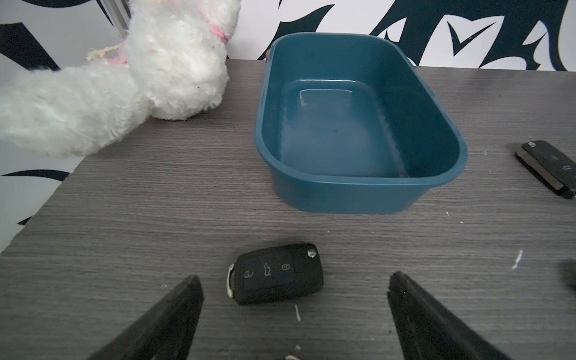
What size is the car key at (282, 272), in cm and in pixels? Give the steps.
Actual span ≈ 7.2 cm
Edge pixels: (227, 281), (321, 267)
Span in pixels = √((321 − 227)² + (281 − 267)²) = 95 px
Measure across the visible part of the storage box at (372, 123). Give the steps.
Actual span ≈ 16.4 cm
Edge pixels: (256, 121), (455, 126)
Span in pixels = √((455 − 256)² + (126 − 121)²) = 199 px
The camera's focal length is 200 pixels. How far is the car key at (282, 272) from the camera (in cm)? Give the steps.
Depth = focal length × actual span ÷ span in pixels = 200 × 7.2 ÷ 95 = 15.2 cm
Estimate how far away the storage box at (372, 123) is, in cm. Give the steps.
Depth = focal length × actual span ÷ span in pixels = 200 × 16.4 ÷ 199 = 16.5 cm
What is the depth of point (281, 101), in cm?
28.3
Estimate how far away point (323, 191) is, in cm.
15.2
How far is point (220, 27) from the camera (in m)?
0.229
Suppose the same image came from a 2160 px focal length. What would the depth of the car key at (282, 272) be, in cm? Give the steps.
Depth = focal length × actual span ÷ span in pixels = 2160 × 7.2 ÷ 95 = 163.7 cm
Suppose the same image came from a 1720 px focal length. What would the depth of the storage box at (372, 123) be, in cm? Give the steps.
Depth = focal length × actual span ÷ span in pixels = 1720 × 16.4 ÷ 199 = 141.7 cm
